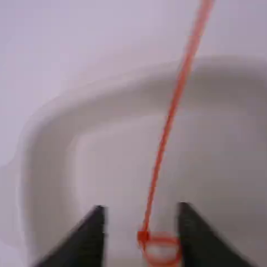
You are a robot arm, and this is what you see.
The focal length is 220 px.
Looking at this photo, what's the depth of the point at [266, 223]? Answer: 13.4 cm.
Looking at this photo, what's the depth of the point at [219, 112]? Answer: 15.5 cm.
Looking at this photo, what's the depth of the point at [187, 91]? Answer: 15.0 cm.
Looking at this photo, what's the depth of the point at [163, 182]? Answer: 16.6 cm.
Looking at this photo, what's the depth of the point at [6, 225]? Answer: 21.7 cm.
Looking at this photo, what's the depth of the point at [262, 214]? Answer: 13.6 cm.
